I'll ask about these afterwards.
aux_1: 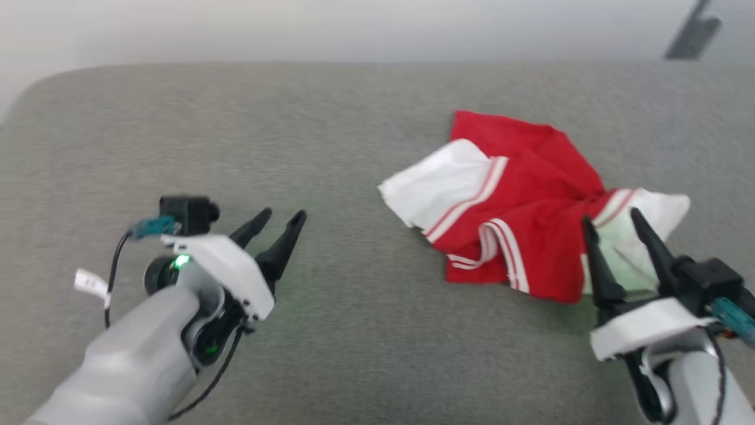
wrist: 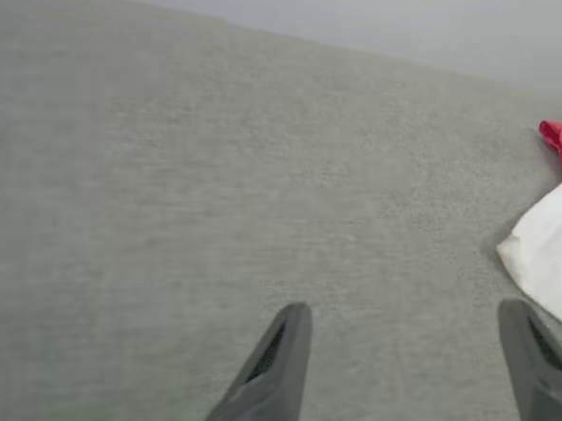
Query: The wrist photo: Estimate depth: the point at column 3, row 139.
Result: 22 cm
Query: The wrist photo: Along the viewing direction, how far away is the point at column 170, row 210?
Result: 21 cm
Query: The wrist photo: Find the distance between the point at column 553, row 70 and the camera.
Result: 53 cm
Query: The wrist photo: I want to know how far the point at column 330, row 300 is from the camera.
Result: 19 cm
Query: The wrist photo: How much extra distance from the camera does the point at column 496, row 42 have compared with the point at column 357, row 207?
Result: 27 cm
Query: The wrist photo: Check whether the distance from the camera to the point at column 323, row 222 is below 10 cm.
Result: no
